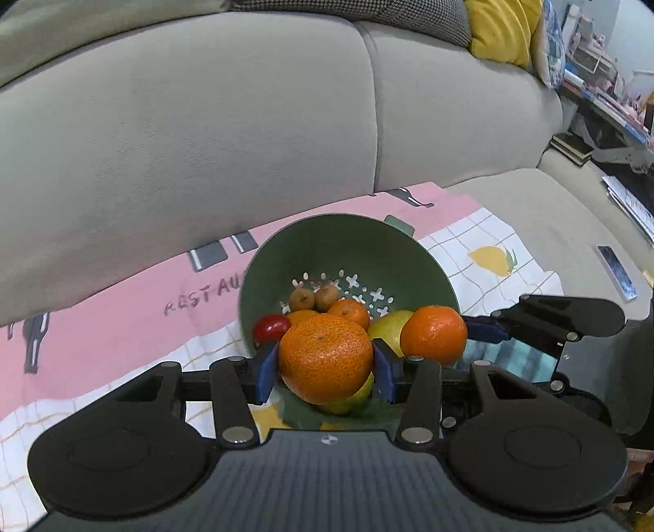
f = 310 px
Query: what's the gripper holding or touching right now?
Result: it seems to have a big orange citrus fruit between its fingers.
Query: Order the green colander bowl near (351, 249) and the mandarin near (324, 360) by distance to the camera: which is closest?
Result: mandarin
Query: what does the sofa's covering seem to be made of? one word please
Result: fabric
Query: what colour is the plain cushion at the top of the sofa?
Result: the plain cushion is yellow.
